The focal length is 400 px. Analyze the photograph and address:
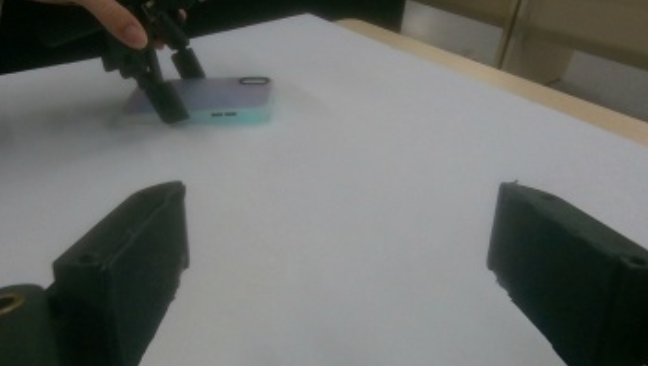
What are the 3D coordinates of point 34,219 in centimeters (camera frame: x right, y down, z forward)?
(-20.1, 2.6, 26.6)

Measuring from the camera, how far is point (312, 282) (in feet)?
0.762

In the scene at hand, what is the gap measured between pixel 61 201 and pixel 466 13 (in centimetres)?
185.1

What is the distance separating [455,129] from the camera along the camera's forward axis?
0.374m

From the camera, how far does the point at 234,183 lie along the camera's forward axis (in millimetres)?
304

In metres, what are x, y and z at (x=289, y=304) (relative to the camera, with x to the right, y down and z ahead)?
(-0.019, 0.067, 0.220)

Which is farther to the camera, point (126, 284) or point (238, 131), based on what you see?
point (238, 131)

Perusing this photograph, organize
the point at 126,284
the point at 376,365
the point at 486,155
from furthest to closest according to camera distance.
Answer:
the point at 486,155 > the point at 376,365 > the point at 126,284

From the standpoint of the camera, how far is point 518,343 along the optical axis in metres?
0.206

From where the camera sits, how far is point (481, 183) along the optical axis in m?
0.311

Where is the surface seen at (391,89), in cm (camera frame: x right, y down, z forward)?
(7.3, -10.3, 43.9)

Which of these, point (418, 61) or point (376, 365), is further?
point (418, 61)

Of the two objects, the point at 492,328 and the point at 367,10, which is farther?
the point at 367,10

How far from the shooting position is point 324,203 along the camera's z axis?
28.9 centimetres

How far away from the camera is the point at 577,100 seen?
0.478 metres

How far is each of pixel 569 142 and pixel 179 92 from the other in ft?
1.199

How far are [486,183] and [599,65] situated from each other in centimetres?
240.9

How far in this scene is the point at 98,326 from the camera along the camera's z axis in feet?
0.203

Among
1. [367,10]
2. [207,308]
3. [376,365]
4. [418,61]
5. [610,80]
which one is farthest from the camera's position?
[610,80]

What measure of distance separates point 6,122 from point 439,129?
1.350 ft

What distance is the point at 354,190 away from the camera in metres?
0.301

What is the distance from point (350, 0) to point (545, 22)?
0.765 metres

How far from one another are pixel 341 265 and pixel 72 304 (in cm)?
19.1
